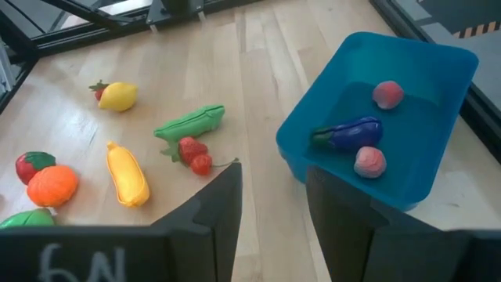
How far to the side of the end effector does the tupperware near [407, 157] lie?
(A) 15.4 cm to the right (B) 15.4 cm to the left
(A)
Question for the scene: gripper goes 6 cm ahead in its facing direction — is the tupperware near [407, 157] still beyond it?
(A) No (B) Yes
(B)
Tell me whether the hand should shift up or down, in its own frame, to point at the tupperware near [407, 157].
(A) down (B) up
(A)
